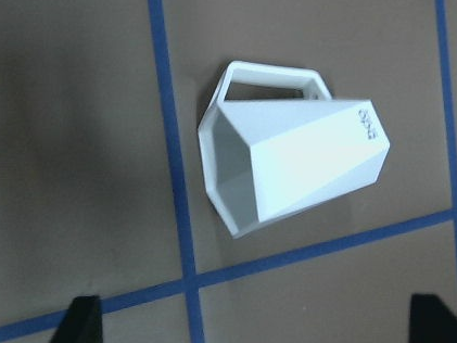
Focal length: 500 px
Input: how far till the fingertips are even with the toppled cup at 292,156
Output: Approx. 14 cm.
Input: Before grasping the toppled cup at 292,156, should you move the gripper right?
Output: yes
